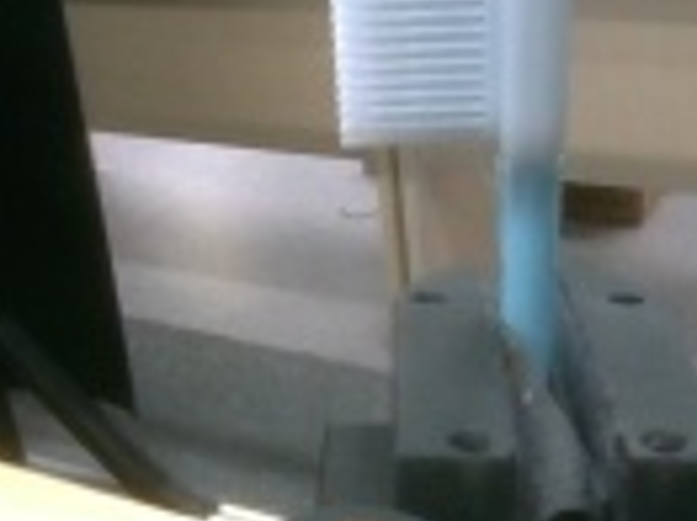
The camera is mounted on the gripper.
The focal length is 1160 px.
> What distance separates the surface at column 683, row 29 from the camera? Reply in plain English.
Estimated at 4.8 ft.
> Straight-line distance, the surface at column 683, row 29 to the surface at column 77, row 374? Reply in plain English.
Just about 2.9 ft.
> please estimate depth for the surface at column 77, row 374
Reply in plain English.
4.9 ft from the camera.
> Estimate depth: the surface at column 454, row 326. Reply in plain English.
The surface at column 454, row 326 sits about 0.3 ft away.
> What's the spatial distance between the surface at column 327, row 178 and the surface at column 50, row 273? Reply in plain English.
Straight line: 4.3 ft.
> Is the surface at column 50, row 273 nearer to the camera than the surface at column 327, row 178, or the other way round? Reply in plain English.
Looks like the surface at column 50, row 273.
